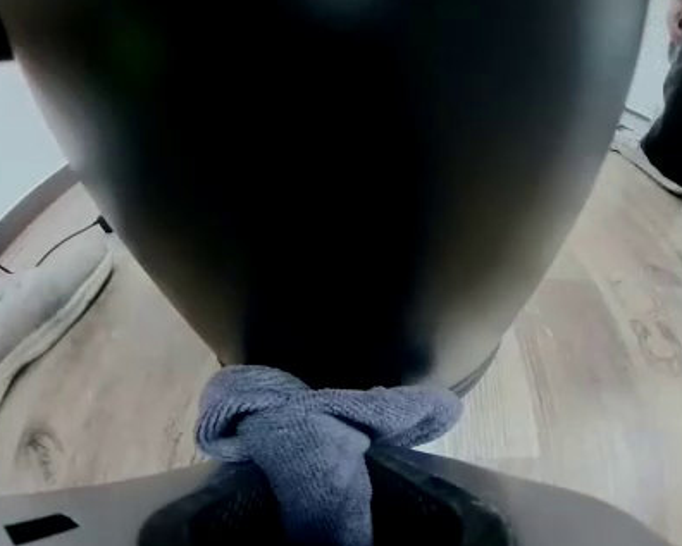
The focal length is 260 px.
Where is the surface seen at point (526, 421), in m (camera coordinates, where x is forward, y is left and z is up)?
(0.113, -0.105, -0.078)

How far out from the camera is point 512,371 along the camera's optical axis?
0.444 ft

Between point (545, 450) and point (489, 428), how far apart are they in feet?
0.12

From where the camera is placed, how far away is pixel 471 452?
0.11m

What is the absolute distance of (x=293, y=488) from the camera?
62 mm

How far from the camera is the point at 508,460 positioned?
99 mm

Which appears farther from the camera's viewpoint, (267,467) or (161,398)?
(161,398)

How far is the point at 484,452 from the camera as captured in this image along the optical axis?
105 mm

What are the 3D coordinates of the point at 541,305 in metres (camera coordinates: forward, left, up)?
(0.168, -0.150, -0.019)

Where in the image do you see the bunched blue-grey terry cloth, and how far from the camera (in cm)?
(307, 434), 7.0 cm

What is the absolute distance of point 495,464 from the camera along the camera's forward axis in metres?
0.10

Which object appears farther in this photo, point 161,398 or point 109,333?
point 109,333

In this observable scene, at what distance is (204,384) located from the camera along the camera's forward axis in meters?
0.15

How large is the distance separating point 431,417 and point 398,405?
17mm

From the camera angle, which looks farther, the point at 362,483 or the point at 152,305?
the point at 152,305

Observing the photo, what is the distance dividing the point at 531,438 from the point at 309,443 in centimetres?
12.5

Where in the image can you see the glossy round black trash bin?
[333, 107]

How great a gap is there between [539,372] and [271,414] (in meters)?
0.16

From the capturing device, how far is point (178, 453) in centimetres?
11.4
